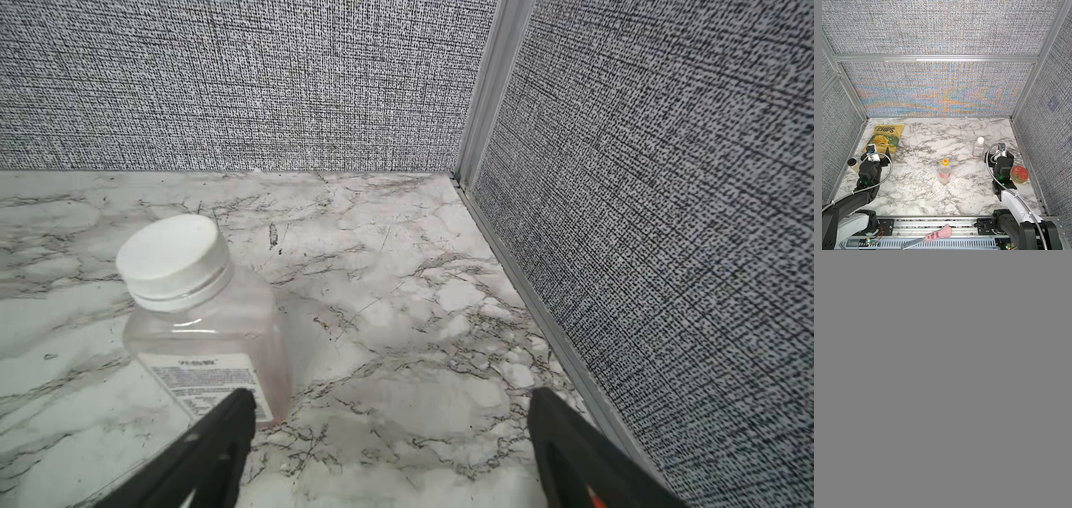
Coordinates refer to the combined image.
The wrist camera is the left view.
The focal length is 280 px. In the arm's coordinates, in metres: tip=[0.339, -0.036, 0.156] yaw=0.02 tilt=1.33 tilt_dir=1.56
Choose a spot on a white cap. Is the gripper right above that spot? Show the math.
White cap: pixel (173, 254)
Where the gripper would land: (372, 506)
Offset right in the image ≈ -0.098 m
Offset up in the image ≈ 0.050 m
Image right, in the arm's axes = (cos(yaw), sin(yaw)) = (cos(0.02), sin(0.02)) = (1.000, 0.020)
Image up, in the arm's axes = (-sin(yaw), cos(yaw)) = (-0.020, 1.000)
Move = offset right · image right + offset up · image up = -0.098 · (1.000, 0.020) + 0.050 · (-0.020, 1.000) = (-0.099, 0.048) m
Goal = tip + move = (0.339, -0.036) + (-0.099, 0.048) = (0.240, 0.012) m
Length of the move = √((-0.099)² + 0.048²) = 0.110 m
Lined up (within 0.02 m)? 0.110 ≥ 0.02, so no
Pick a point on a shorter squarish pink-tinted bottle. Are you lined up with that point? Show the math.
Shorter squarish pink-tinted bottle: pixel (207, 348)
Where the gripper would land: (372, 506)
Offset right in the image ≈ -0.089 m
Offset up in the image ≈ 0.035 m
Image right, in the arm's axes = (cos(yaw), sin(yaw)) = (cos(0.02), sin(0.02)) = (1.000, 0.020)
Image up, in the arm's axes = (-sin(yaw), cos(yaw)) = (-0.020, 1.000)
Move = offset right · image right + offset up · image up = -0.089 · (1.000, 0.020) + 0.035 · (-0.020, 1.000) = (-0.090, 0.033) m
Goal = tip + move = (0.339, -0.036) + (-0.090, 0.033) = (0.249, -0.003) m
Length of the move = √((-0.090)² + 0.033²) = 0.096 m
Lined up (within 0.02 m)? 0.096 ≥ 0.02, so no
